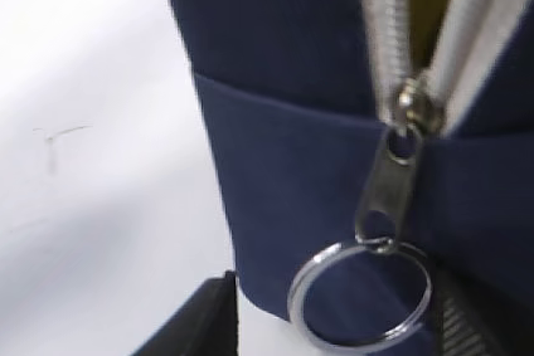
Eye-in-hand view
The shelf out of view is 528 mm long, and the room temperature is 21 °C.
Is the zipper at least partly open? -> Yes, the zipper is partly open.
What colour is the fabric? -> Dark navy blue
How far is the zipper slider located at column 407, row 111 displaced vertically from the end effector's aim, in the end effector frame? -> In the gripper's frame, the zipper slider located at column 407, row 111 sits relative to its pointing line, up or down, at 4.4 centimetres up.
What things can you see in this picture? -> A fabric bag, zipper, metal ring, white surface
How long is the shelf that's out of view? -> The shelf is 528 mm long.
